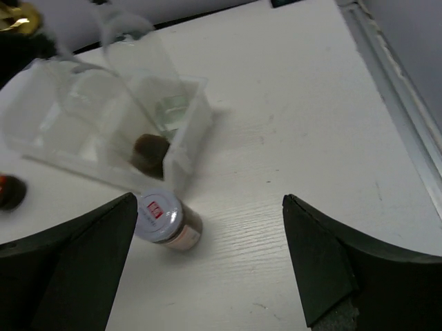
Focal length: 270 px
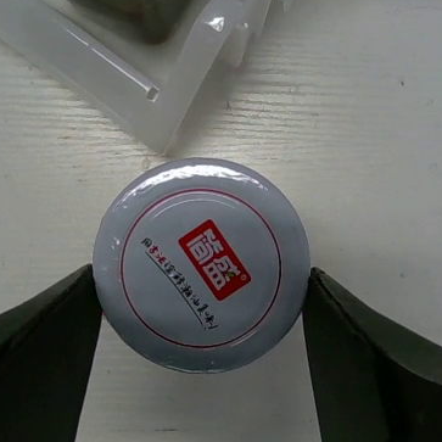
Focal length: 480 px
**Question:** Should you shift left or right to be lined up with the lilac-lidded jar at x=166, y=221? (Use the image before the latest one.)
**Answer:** left

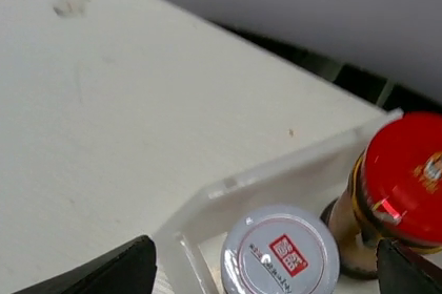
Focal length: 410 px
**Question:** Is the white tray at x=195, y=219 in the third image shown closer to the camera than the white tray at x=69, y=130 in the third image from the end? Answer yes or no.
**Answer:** yes

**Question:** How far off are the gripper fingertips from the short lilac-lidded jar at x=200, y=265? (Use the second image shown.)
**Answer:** 19 millimeters

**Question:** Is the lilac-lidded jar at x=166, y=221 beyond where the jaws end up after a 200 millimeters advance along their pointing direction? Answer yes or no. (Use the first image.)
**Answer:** no

